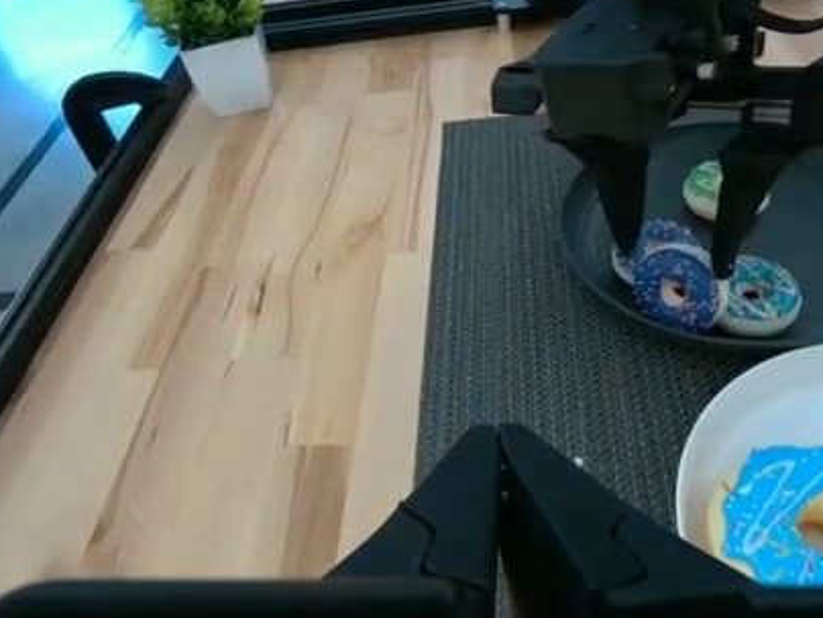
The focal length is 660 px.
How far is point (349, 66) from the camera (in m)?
0.63
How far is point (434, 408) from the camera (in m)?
0.35
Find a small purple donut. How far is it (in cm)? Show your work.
Position in the image: (677, 288)
Opposite edges: (634, 288), (722, 288)
Span in pixels = 722 - 634 = 88 px
True span ≈ 4.3 cm
Depth = focal length · true span / span in pixels = 660 · 4.3 / 88 = 32.2 cm
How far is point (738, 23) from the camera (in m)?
0.26
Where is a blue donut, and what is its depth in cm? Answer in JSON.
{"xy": [795, 480], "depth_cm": 26.3}
